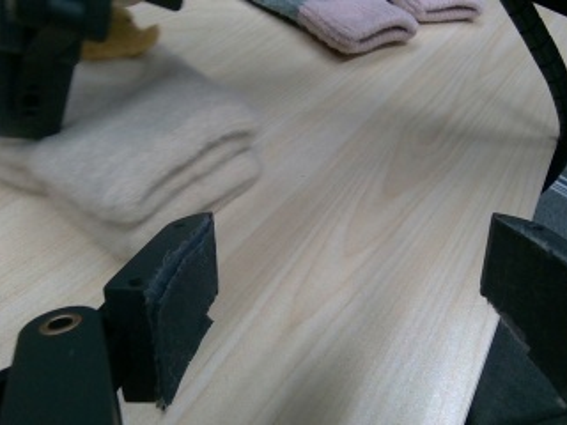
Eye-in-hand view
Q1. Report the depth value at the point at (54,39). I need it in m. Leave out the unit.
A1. 0.115

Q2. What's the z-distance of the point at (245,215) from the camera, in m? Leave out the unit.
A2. 0.172

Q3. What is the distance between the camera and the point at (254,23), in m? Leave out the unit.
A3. 0.272

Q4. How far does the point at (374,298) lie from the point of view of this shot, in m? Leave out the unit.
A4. 0.154

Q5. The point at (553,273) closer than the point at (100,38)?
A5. Yes

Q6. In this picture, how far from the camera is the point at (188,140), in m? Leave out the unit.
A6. 0.159

